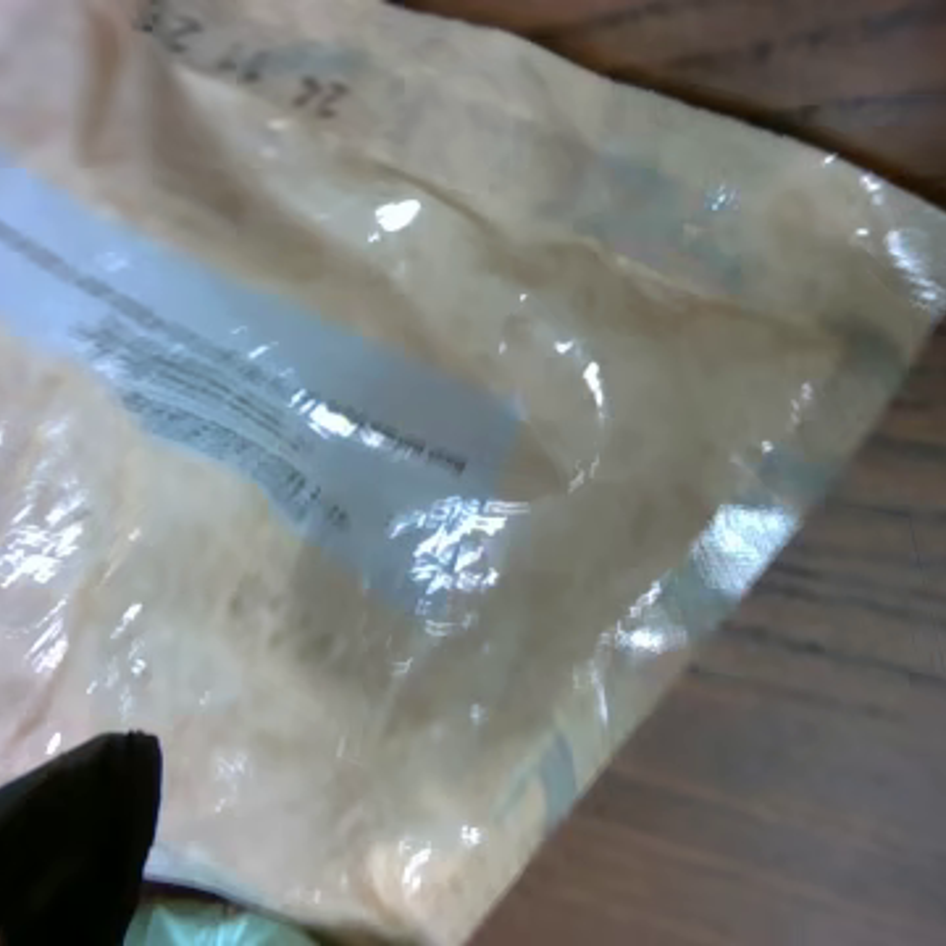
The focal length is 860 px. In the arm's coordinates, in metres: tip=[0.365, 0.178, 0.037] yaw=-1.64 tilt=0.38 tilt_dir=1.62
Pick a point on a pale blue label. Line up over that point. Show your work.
Pale blue label: pixel (371, 442)
Where the gripper would land: (667, 587)
Gap right in the picture ≈ -0.045 m
Gap up in the picture ≈ 0.019 m
Picture right, in the arm's axes = (cos(yaw), sin(yaw)) = (cos(-1.64), sin(-1.64)) = (-0.069, -0.998)
Picture up, in the arm's axes = (-sin(yaw), cos(yaw)) = (0.998, -0.069)
Move = gap right × picture right + gap up × picture up = -0.045 × (-0.069, -0.998) + 0.019 × (0.998, -0.069) = (0.022, 0.044) m
Goal = tip + move = (0.365, 0.178) + (0.022, 0.044) = (0.387, 0.222) m
Length of the move = √(0.022² + 0.044²) = 0.049 m
Lined up to begin with (within 0.02 m)? 0.049 ≥ 0.02, so no
